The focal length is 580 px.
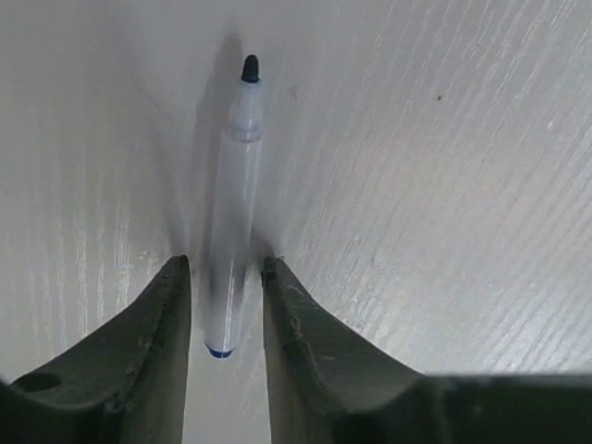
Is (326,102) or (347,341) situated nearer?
(347,341)

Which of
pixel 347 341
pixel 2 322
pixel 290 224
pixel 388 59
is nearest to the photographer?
pixel 347 341

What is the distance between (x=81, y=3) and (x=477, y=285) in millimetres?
118

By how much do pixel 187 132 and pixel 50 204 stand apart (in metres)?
0.041

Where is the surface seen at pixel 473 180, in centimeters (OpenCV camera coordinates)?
(4.0, -1.0, 13.5)

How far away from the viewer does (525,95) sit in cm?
12.2

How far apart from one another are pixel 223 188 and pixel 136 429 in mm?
79

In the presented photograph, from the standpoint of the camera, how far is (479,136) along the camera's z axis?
12.8 centimetres

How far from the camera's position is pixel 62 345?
169mm

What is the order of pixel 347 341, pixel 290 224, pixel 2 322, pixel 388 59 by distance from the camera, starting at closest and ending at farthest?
pixel 347 341 < pixel 388 59 < pixel 290 224 < pixel 2 322

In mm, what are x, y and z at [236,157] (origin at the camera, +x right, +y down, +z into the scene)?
(-13, -14, 128)

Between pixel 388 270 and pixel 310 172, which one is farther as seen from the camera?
pixel 388 270

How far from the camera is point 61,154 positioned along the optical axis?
12.6 cm

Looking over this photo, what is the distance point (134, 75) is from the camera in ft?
0.377

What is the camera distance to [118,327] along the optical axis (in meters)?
0.094

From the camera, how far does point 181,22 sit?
0.108 m

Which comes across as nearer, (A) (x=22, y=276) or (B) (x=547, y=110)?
(B) (x=547, y=110)

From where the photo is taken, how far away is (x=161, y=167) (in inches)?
5.09

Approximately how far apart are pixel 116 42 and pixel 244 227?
0.054 metres

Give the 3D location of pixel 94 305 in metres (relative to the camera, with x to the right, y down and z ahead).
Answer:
(-0.057, 0.023, 0.158)

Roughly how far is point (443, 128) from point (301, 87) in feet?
0.105

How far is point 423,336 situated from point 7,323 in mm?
121

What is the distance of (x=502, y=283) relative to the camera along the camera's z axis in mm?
157
